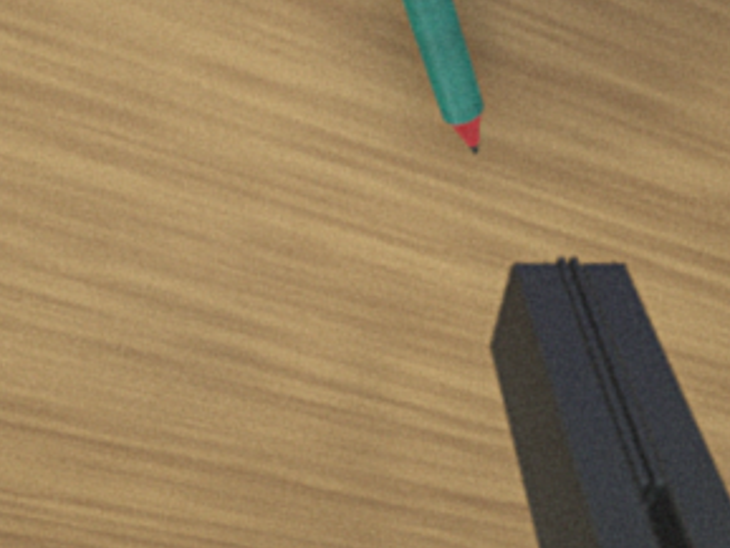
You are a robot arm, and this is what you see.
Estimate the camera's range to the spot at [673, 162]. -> approximately 229 millimetres
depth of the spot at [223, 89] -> approximately 203 millimetres
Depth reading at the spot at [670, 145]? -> approximately 224 millimetres
